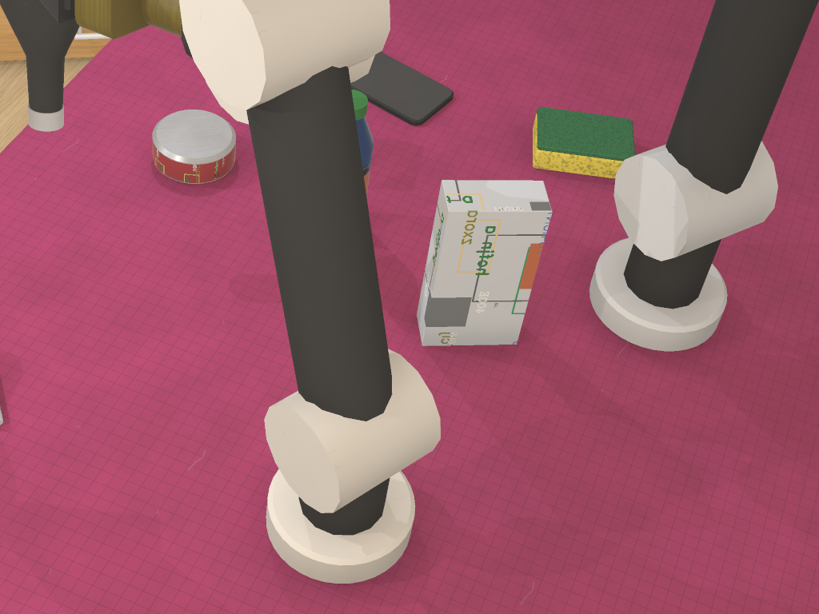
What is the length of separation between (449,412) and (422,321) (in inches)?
3.82

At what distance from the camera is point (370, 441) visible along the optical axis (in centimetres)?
101.8

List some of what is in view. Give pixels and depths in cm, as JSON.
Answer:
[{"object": "box", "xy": [482, 261], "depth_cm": 122.7}, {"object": "sponge", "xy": [581, 142], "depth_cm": 148.7}]

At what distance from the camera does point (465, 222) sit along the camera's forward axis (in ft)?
3.899

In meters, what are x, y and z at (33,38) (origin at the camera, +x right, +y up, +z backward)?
(-0.309, 0.220, -1.136)

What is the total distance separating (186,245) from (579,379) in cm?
40.3

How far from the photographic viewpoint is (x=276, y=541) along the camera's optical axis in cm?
111.7

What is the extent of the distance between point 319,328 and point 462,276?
0.289 m

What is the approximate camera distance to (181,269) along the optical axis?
1.332 metres

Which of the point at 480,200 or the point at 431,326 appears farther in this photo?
the point at 431,326

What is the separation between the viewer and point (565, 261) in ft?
4.613

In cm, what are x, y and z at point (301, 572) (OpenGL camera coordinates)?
(-8.7, -21.3, -111.2)

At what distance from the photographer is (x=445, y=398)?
126.2 cm

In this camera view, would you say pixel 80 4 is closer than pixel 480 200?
Yes

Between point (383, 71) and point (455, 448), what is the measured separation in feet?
1.732

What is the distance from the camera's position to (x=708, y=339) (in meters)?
1.355

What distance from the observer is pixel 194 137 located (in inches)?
55.63
